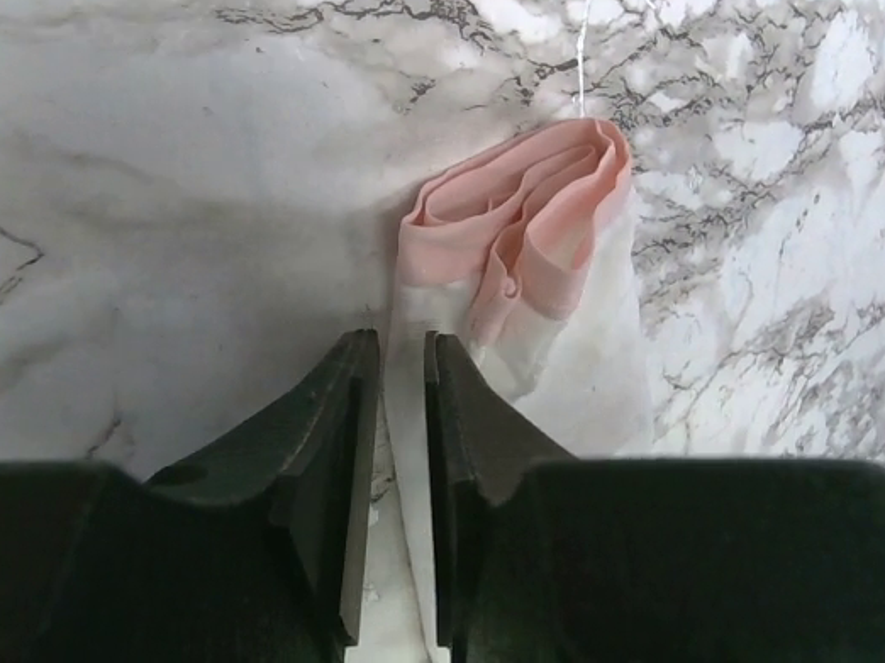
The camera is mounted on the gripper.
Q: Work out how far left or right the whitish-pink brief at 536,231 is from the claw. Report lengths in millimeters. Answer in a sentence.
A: The arm's lateral step to align the jaws with the whitish-pink brief at 536,231 is 30 mm to the right.
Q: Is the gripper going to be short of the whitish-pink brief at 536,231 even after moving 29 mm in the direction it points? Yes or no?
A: no
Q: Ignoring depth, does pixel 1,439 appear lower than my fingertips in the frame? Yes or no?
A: Yes.
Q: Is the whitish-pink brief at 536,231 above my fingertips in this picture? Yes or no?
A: Yes.
